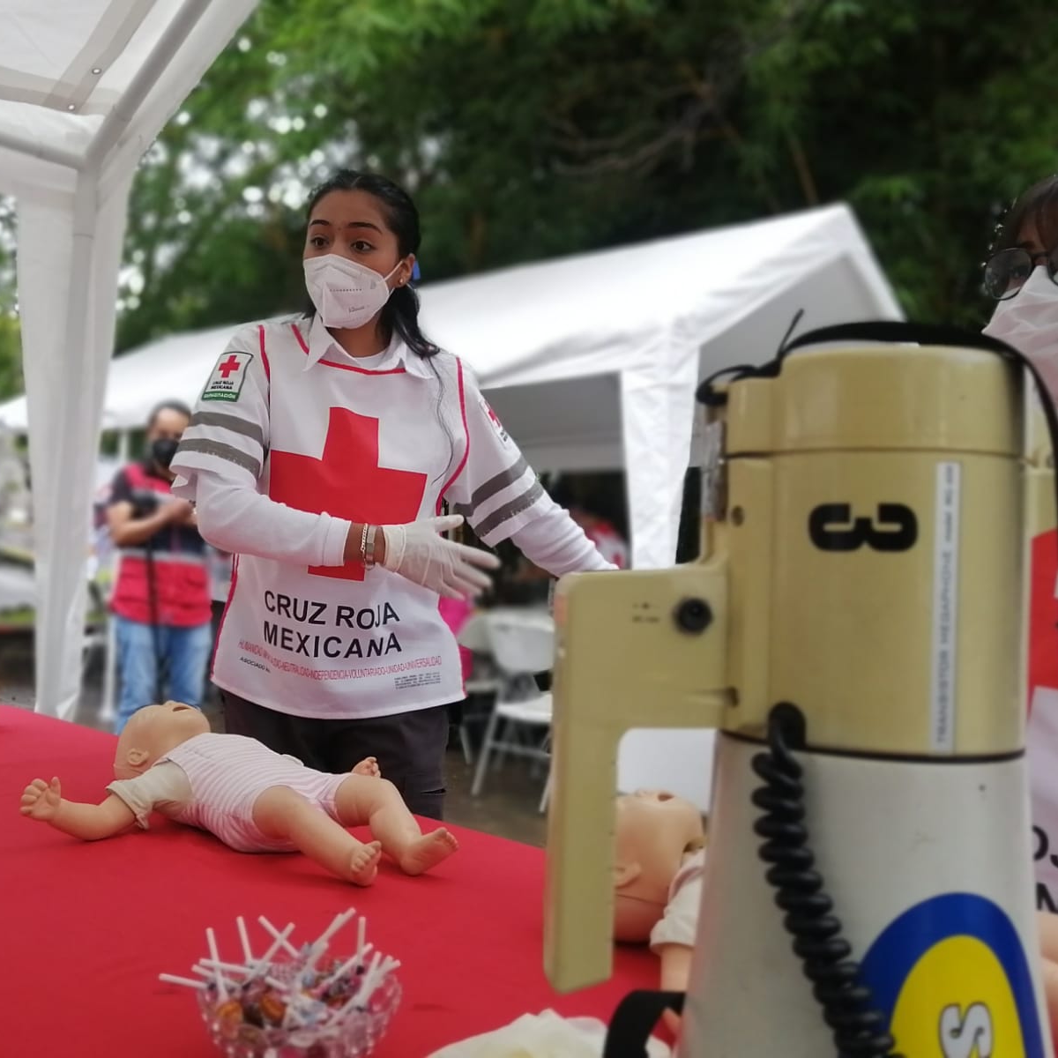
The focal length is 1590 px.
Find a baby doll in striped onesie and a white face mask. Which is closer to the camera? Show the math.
Baby doll in striped onesie: pixel (244, 799), depth ≈ 196.3 cm
White face mask: pixel (345, 291), depth ≈ 239.5 cm
Comparison: 196.3 < 239.5
Answer: baby doll in striped onesie
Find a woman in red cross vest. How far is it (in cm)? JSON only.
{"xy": [353, 504], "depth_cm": 233.1}
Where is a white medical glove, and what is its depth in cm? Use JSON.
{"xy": [436, 557], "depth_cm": 212.4}
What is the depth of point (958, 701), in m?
1.313
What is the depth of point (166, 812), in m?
2.065
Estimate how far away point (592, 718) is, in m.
1.341
